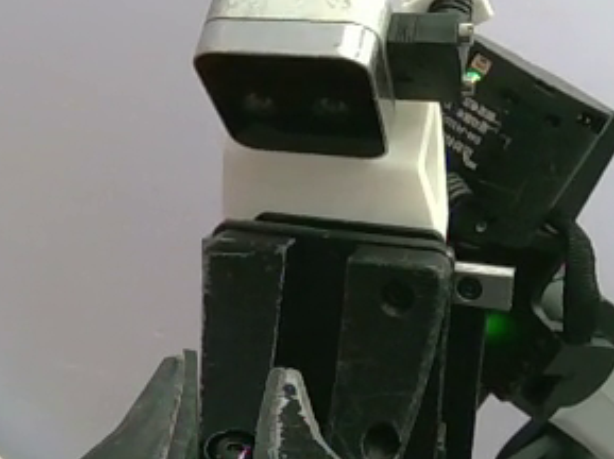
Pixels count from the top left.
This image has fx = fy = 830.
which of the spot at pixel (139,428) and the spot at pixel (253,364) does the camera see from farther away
the spot at pixel (253,364)
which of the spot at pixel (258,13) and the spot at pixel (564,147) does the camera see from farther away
the spot at pixel (564,147)
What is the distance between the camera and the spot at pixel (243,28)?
7.1 inches
